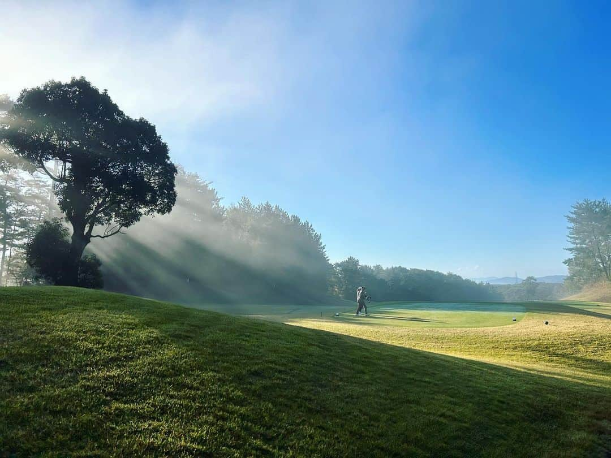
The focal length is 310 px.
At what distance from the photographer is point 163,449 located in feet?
13.5

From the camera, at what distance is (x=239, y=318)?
44.2 ft

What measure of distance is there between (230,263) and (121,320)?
57.8 meters

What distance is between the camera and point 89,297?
38.1 feet

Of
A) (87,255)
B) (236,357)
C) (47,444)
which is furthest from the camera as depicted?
(87,255)

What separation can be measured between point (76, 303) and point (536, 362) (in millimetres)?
19149

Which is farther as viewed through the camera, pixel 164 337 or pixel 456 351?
pixel 456 351

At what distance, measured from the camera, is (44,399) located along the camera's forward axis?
4652 millimetres

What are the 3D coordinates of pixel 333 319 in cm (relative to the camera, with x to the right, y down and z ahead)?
(243, 787, 2697)

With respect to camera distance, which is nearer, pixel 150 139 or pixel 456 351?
pixel 456 351

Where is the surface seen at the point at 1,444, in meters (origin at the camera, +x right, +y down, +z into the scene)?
(-3.61, 2.57, 3.71)

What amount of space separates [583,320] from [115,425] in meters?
29.3

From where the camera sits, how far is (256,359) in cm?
782

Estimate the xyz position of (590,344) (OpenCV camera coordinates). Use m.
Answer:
(15.35, 6.23, 16.77)

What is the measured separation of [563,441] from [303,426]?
5889 millimetres

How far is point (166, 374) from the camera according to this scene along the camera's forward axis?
6066mm

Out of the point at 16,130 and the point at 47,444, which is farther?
the point at 16,130

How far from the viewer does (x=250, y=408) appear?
18.1 feet

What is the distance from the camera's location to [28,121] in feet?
77.5

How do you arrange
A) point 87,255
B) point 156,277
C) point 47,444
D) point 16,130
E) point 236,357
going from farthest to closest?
point 156,277 > point 87,255 > point 16,130 > point 236,357 > point 47,444

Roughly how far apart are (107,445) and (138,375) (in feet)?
6.25

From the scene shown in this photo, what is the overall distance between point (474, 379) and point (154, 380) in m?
9.15

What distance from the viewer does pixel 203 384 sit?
19.4 feet
